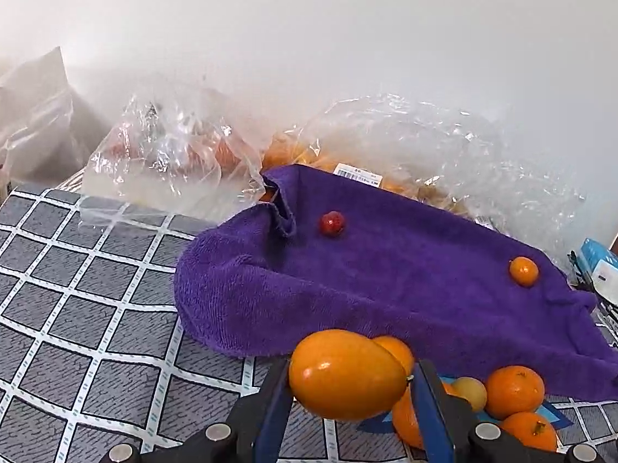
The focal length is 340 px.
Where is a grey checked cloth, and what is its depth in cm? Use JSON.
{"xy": [84, 320], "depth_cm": 14.7}
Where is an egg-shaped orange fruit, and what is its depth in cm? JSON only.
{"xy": [343, 377], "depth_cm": 10.1}
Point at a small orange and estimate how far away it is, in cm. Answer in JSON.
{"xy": [514, 389], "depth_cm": 17.5}
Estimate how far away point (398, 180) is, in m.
0.406
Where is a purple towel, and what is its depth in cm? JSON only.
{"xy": [410, 271], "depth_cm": 29.6}
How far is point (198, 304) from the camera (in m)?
0.156
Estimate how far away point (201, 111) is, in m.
0.293
